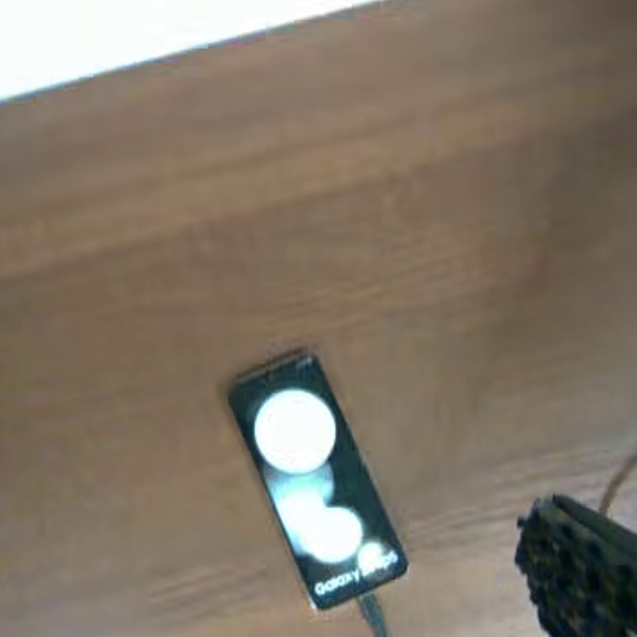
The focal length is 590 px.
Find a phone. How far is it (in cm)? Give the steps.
Position in the image: (334, 523)
Opposite edges: (266, 364), (364, 593)
Span in pixels = sqrt((364 - 266)^2 + (593 - 364)^2) = 249 px
Real span: about 17.0 cm
Depth = focal length * real span / span in pixels = 590 * 17.0 / 249 = 40.3 cm
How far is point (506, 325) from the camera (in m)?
0.43
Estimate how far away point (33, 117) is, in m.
0.47
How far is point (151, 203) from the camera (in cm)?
45.7
